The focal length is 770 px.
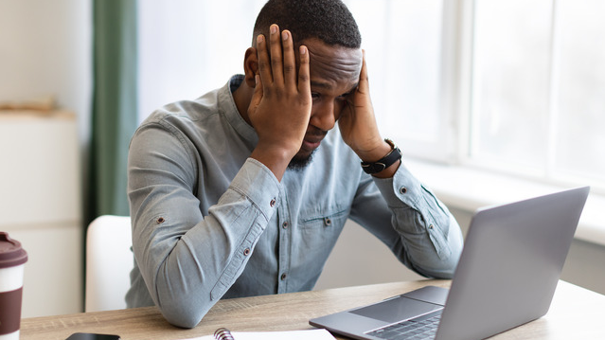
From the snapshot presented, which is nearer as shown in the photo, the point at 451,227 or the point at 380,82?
the point at 451,227

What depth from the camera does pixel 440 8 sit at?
2.72 m

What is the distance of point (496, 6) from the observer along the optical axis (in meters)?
2.54

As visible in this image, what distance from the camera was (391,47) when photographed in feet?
9.72

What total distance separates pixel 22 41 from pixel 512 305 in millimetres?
2592

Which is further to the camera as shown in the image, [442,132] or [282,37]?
[442,132]

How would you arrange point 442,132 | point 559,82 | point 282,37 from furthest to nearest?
point 442,132 > point 559,82 > point 282,37

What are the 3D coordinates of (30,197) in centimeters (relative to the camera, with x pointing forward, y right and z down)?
(297, -105, 11)

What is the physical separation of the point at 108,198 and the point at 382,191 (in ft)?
5.43

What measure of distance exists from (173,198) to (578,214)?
2.34 feet

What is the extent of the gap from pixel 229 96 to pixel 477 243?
73cm

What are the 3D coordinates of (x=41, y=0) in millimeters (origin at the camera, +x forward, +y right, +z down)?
(3227, -1092, -708)

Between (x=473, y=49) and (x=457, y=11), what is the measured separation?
0.47 feet

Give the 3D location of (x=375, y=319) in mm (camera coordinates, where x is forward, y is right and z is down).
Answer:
(1295, 123, 253)

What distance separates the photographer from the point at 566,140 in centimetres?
232

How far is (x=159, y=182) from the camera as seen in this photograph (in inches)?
56.2

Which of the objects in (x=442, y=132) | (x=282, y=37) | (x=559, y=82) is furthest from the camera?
(x=442, y=132)

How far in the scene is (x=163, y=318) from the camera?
131 cm

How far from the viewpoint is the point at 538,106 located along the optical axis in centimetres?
240

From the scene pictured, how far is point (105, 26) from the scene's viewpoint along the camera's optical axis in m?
2.98

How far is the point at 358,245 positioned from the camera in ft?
9.04

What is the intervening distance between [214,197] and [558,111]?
48.4 inches

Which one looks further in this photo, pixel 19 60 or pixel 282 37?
pixel 19 60
